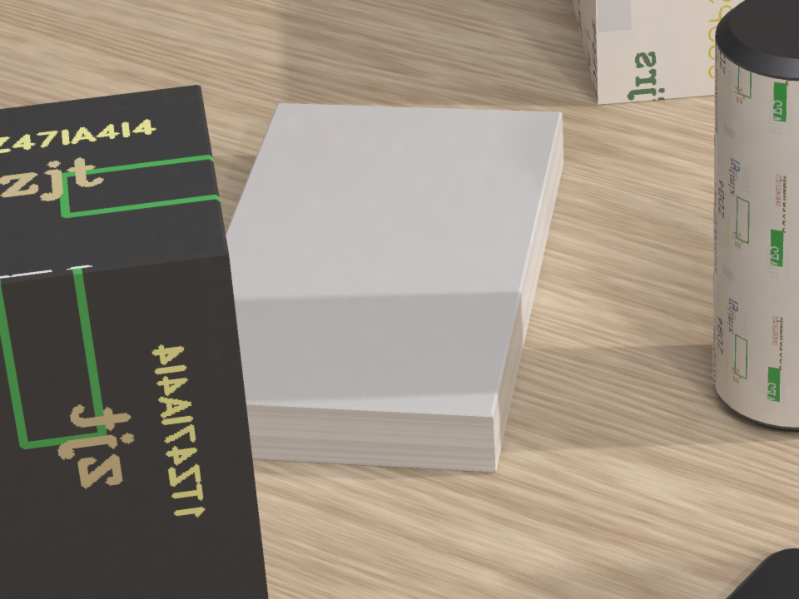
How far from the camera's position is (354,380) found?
2.776 feet

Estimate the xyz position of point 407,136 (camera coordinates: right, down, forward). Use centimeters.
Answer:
(0.3, -5.8, 96.8)

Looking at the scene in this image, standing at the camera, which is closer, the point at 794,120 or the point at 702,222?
the point at 794,120

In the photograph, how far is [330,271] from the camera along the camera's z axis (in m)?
0.898

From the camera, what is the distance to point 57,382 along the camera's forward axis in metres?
0.549

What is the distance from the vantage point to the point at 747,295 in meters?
0.823

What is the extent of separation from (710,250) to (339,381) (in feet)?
0.529

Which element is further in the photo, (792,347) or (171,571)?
(792,347)

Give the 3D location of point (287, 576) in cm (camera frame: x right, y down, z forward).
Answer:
(-3.3, 8.3, 80.5)

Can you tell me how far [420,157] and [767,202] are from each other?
7.37 inches

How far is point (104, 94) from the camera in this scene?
1053 millimetres

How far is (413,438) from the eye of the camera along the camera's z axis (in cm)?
83.7

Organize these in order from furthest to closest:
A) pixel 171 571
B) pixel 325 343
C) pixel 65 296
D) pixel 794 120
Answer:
pixel 325 343
pixel 794 120
pixel 171 571
pixel 65 296

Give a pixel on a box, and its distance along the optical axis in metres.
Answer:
[389,279], 0.892 metres

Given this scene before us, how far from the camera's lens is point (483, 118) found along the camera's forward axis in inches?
38.39

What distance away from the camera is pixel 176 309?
1.783 feet

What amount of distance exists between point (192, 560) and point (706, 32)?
0.483m

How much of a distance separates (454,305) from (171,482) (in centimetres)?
31.9
